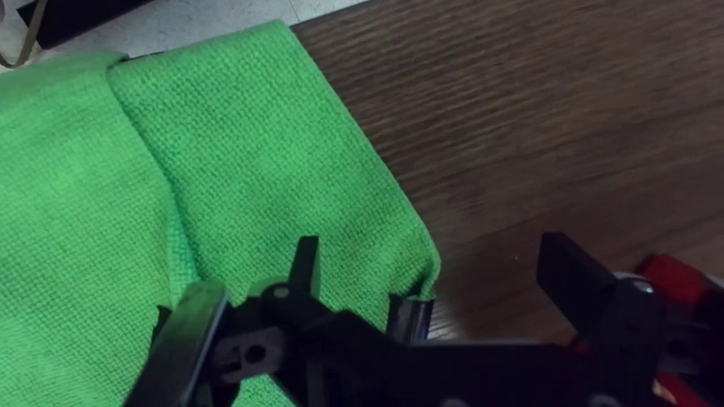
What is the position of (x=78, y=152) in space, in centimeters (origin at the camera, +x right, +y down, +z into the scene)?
(-10.8, -2.0, 15.8)

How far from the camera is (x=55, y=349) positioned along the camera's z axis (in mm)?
177

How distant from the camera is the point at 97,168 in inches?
6.30

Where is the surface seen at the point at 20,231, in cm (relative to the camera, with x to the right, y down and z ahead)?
(-13.4, 1.0, 16.2)

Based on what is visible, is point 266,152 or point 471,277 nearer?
point 266,152

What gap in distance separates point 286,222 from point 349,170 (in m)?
0.04

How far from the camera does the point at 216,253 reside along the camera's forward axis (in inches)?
6.95

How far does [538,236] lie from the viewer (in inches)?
7.62

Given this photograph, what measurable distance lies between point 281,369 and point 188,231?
0.299 feet

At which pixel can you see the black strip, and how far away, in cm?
[410,316], 18.4 cm

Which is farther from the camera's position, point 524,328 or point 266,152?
point 524,328

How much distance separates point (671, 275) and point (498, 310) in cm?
7.4

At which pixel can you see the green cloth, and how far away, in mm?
(254,141), 166 mm

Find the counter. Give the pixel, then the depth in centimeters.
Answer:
(509, 112), 17.4 centimeters

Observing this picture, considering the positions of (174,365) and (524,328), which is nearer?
(174,365)

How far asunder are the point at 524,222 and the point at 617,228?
0.05 meters

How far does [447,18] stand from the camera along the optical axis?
16.0 cm

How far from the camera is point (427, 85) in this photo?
0.547 ft

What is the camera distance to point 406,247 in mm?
184

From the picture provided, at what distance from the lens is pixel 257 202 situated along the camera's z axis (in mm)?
173
